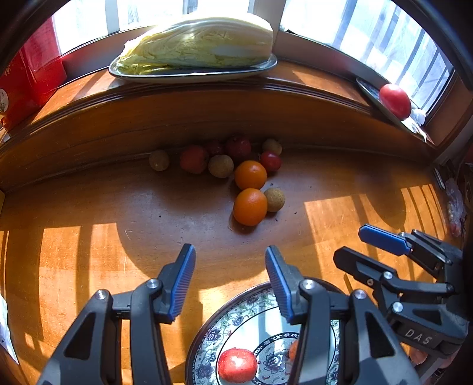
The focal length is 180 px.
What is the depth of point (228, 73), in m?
0.103
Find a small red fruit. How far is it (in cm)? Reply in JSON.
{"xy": [271, 162], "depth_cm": 20.2}
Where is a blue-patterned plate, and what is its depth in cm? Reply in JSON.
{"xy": [250, 322], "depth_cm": 13.3}
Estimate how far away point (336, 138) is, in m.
0.233
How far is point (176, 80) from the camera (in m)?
0.102
